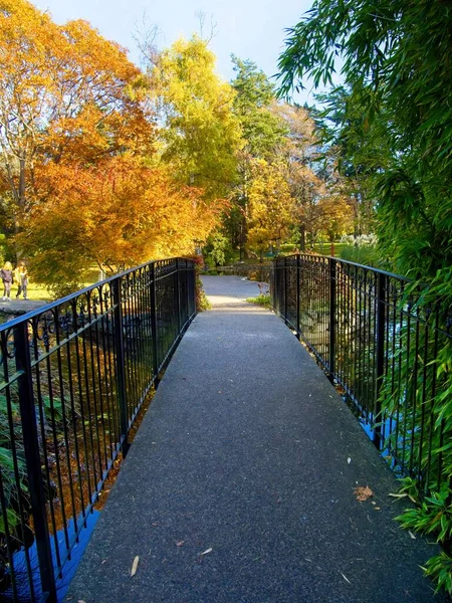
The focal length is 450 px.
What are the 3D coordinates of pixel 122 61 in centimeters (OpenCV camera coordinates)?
(-332, -765, 1434)

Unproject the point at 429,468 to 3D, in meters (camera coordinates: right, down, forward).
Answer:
(0.95, 0.78, 2.10)

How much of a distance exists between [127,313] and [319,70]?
6.71ft

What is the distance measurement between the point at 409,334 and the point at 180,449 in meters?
1.60

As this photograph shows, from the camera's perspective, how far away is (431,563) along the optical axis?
175 cm

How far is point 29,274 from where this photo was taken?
11109 millimetres

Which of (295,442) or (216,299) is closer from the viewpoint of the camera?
(295,442)

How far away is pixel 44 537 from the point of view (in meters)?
1.61

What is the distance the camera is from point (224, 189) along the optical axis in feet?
76.1

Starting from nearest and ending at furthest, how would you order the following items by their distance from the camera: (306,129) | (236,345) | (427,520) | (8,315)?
(427,520)
(236,345)
(8,315)
(306,129)

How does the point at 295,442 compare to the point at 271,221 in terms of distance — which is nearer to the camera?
the point at 295,442

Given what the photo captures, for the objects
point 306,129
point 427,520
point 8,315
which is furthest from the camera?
point 306,129

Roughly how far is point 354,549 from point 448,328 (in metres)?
1.05

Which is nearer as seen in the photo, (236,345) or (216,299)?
(236,345)

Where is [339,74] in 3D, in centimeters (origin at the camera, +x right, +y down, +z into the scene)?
(67, -134, 265)

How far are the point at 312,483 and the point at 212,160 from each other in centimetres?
1975

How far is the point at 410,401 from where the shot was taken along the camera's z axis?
7.84ft

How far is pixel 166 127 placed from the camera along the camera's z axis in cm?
2006

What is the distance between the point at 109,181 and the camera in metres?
9.76

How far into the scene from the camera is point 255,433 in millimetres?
3156

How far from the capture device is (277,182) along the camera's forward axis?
23047mm

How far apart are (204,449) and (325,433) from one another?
2.82 feet

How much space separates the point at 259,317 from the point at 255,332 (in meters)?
1.90
